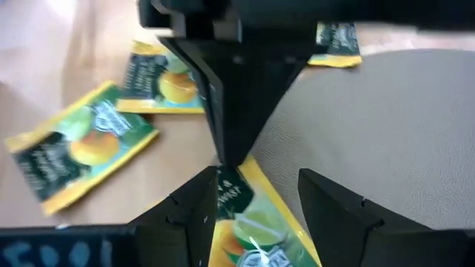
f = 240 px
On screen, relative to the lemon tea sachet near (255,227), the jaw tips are higher.
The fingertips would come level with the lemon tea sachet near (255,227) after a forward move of 0.7 cm.
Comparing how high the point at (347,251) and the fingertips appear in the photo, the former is lower.
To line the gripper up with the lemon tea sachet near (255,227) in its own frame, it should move 0.2 cm left and 3.5 cm down.
